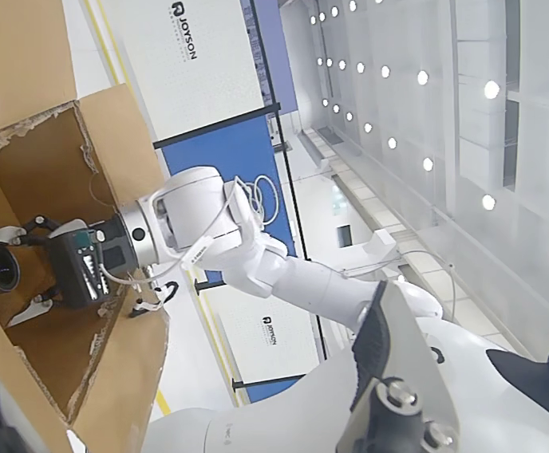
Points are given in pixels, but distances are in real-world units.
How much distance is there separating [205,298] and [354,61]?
577.2 cm

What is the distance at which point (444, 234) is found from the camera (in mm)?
6686

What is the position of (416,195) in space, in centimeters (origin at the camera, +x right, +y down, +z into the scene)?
(236.3, -49.8, 714.3)

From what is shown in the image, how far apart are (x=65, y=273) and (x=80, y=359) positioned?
4.41 inches

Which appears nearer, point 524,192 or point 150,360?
point 150,360

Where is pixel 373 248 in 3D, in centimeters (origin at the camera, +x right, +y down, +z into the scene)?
(159.9, 37.7, 674.0)

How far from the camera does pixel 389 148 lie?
745.0cm

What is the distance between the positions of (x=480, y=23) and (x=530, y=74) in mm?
948

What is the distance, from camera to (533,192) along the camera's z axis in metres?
5.295

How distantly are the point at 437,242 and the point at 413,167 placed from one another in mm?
1313

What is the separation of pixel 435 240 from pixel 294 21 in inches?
179.34

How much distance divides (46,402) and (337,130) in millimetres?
8172

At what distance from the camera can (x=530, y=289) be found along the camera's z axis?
5.452 m

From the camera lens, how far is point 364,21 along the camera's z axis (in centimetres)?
728.9

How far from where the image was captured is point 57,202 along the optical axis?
49.6cm

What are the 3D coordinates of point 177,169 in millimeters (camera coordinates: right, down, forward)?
(-840, -504, 3322)

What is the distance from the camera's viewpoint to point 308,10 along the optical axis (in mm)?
7374

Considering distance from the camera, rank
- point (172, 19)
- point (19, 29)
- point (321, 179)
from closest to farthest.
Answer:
point (19, 29), point (172, 19), point (321, 179)

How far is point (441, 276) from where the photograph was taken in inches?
259.17

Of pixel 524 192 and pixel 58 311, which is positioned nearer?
pixel 58 311

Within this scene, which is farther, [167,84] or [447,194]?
[447,194]

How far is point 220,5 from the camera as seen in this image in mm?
2803

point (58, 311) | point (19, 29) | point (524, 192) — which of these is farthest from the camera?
point (524, 192)
